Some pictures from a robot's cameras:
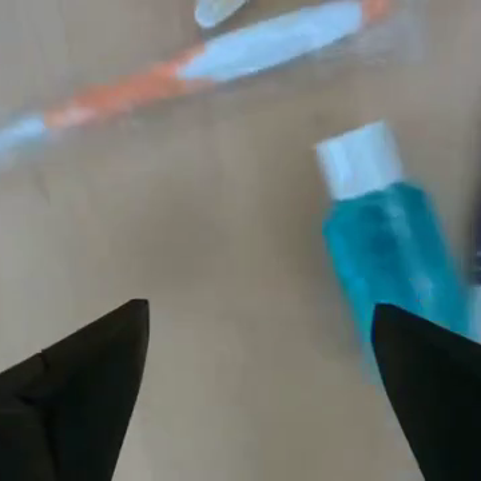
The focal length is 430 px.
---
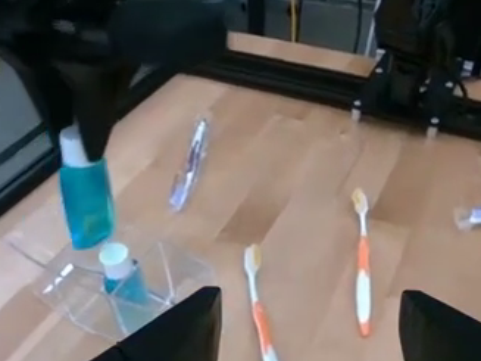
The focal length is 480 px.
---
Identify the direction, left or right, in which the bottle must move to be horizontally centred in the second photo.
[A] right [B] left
A
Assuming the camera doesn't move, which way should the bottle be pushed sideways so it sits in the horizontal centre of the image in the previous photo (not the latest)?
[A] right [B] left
B
